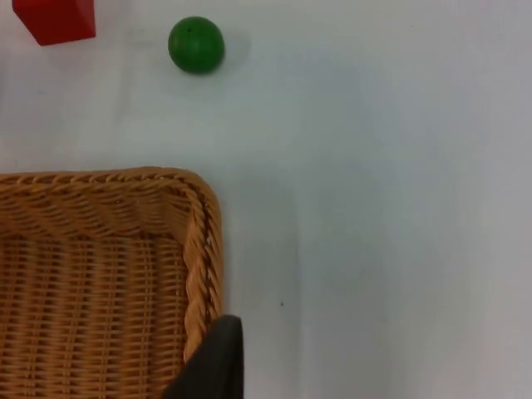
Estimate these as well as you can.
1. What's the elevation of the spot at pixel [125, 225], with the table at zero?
23 mm
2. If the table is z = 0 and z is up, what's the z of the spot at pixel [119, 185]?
67 mm
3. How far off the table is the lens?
364 mm
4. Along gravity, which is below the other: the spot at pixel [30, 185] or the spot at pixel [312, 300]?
the spot at pixel [312, 300]
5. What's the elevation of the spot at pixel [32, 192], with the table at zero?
64 mm
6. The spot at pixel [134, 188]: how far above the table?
66 mm
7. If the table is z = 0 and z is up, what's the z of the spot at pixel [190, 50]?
31 mm
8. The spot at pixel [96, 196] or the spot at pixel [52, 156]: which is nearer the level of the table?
the spot at pixel [52, 156]
